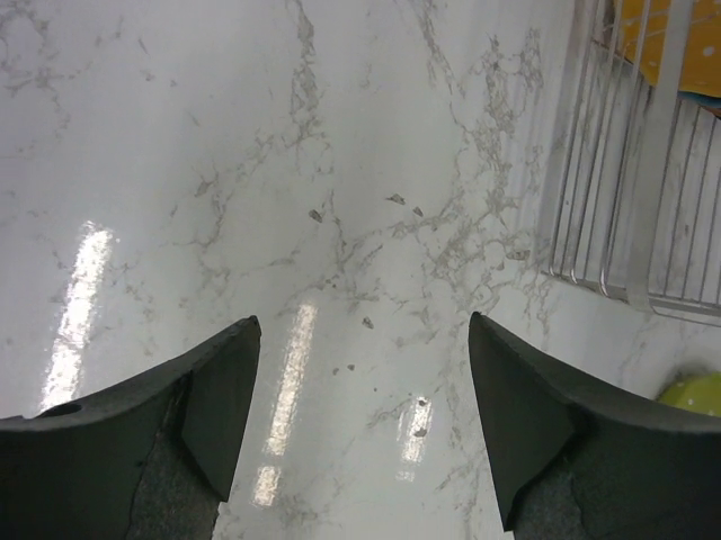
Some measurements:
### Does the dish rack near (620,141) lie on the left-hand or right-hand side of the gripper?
right

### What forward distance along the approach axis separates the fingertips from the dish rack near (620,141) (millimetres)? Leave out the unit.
280

